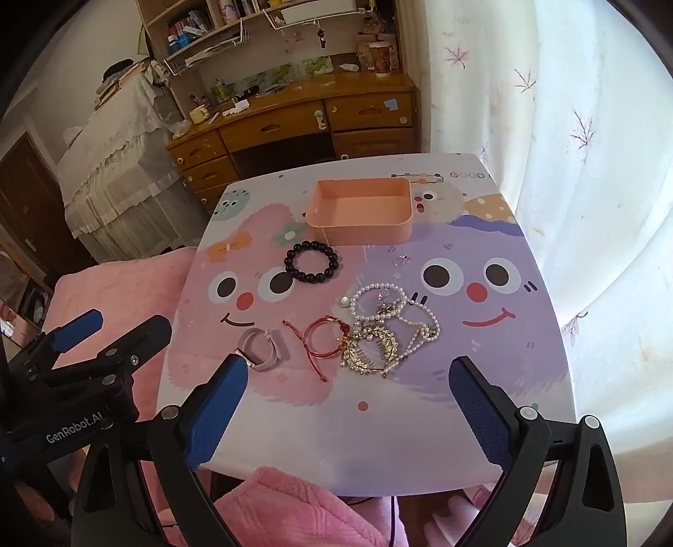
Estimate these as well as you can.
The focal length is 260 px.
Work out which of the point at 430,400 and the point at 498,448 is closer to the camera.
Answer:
The point at 498,448 is nearer the lens.
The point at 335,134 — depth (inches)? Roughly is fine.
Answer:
About 47 inches.
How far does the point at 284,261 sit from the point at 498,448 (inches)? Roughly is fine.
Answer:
Looks like 18 inches.
